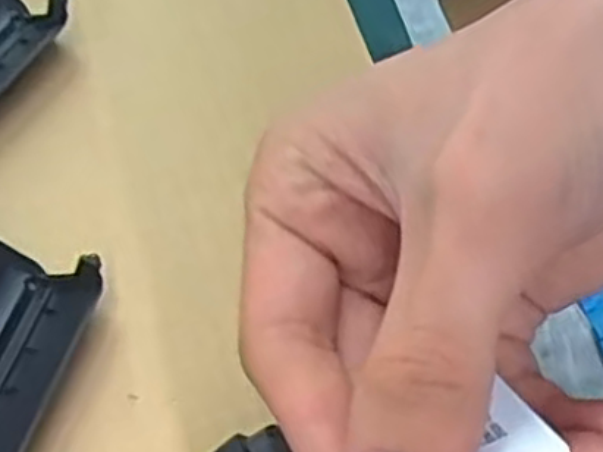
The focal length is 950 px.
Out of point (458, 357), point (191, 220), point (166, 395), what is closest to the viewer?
point (458, 357)

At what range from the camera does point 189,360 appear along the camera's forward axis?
0.827ft

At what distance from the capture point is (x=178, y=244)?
0.895 feet

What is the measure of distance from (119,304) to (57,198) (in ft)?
0.129

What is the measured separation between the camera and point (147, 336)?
0.257 m

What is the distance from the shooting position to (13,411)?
24.4cm

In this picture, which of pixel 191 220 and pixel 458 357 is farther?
pixel 191 220

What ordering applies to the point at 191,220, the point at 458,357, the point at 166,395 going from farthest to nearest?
the point at 191,220
the point at 166,395
the point at 458,357

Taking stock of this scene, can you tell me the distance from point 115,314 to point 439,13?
6.17 inches

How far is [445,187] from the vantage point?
0.156 m

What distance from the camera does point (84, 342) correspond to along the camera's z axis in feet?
0.840

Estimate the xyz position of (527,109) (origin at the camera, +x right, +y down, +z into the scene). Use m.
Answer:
(0.038, -0.019, 0.160)

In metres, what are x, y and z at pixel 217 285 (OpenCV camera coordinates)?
(-0.023, 0.017, 0.265)

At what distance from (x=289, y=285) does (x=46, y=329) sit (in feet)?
0.313

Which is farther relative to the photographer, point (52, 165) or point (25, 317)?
point (52, 165)

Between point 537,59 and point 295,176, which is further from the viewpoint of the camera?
point 295,176

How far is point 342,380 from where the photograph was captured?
7.07 inches

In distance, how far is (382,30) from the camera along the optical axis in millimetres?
329

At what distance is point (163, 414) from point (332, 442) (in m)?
0.087

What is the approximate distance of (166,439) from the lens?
0.239 m

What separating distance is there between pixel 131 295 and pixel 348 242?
0.299 ft

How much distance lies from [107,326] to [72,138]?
0.066 m

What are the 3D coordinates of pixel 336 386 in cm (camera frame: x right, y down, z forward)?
(0.7, 3.0, 17.8)
